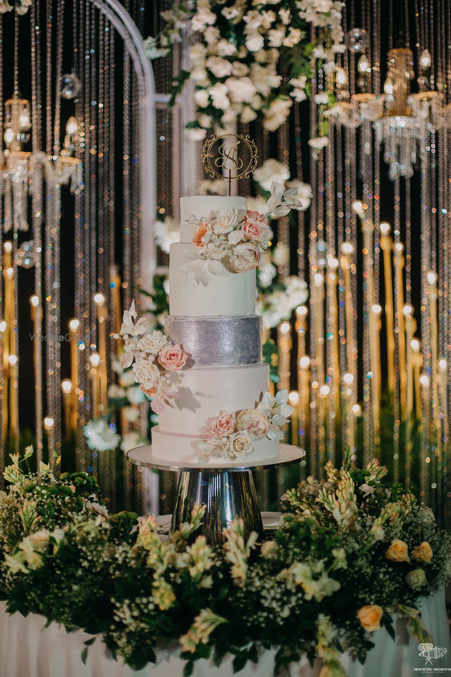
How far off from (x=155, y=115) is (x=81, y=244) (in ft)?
3.02

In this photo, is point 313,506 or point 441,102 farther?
point 441,102

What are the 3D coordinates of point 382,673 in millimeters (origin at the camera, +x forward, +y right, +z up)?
(2277, 473, -1010)

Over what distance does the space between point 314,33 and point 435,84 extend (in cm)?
78

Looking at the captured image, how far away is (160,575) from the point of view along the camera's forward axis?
7.17ft

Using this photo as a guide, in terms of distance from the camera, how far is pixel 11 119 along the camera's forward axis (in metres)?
3.96

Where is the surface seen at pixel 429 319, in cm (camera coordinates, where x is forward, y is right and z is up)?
(465, 126, 12)

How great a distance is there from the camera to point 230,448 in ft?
7.97

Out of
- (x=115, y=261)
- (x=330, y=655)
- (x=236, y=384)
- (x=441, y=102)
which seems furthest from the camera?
(x=115, y=261)

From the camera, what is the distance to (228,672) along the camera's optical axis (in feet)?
7.09

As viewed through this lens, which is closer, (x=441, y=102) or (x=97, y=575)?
(x=97, y=575)

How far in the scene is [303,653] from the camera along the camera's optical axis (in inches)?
85.9

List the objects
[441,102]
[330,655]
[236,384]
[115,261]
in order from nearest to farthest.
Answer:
1. [330,655]
2. [236,384]
3. [441,102]
4. [115,261]

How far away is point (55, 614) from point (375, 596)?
94cm

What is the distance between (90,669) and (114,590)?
233 millimetres

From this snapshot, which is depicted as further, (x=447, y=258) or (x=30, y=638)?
(x=447, y=258)

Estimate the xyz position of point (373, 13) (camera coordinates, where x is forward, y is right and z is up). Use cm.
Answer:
(459, 91, 199)

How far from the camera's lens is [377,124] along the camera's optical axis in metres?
3.97

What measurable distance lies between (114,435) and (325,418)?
56.1 inches

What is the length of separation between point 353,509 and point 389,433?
8.07 ft

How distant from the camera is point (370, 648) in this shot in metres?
2.15

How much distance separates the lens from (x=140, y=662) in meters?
2.11

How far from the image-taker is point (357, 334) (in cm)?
493
